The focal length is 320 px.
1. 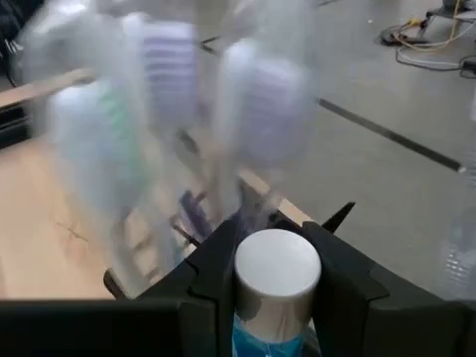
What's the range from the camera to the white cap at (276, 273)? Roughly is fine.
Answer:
8 cm
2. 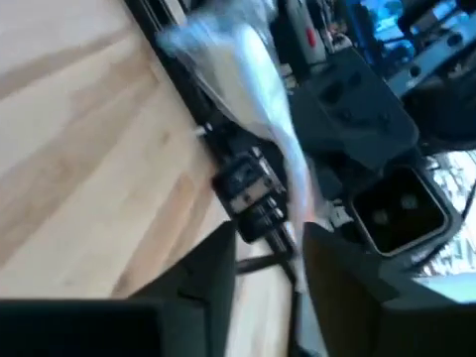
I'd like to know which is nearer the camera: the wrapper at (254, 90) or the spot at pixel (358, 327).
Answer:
The spot at pixel (358, 327)
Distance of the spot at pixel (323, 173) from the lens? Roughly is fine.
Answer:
17 cm
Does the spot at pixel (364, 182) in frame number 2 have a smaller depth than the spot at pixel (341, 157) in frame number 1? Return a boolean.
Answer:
True
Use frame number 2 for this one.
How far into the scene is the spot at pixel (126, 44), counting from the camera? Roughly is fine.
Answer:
41 cm
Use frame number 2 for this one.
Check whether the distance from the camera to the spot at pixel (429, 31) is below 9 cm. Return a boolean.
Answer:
False
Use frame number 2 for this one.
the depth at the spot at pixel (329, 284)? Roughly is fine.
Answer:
8 cm
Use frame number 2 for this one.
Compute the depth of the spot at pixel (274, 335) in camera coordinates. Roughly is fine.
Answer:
57 cm
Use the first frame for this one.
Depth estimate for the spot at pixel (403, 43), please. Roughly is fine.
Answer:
270 cm
